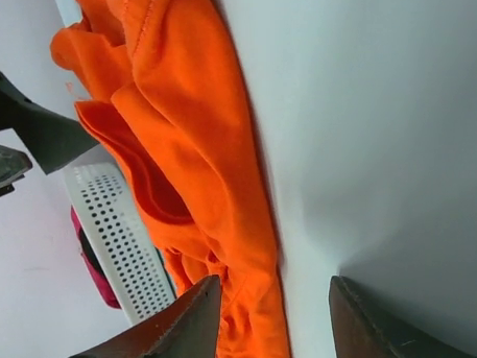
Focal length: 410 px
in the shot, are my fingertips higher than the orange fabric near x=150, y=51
no

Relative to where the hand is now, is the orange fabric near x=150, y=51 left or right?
left

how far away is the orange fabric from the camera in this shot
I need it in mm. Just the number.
154

